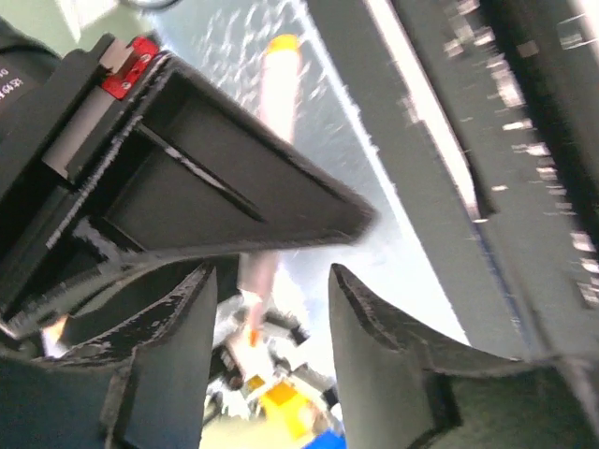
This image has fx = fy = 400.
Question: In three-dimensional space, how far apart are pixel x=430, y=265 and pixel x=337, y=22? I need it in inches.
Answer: approx. 7.6 in

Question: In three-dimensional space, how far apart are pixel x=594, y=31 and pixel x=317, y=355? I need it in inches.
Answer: approx. 24.6 in

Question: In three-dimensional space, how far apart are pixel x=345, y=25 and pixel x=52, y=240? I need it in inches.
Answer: approx. 9.6 in

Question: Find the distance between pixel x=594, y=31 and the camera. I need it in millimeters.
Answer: approx. 170 mm

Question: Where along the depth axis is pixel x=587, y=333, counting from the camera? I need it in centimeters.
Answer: approx. 23.3 cm

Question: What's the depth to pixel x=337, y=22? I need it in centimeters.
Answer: approx. 28.7 cm

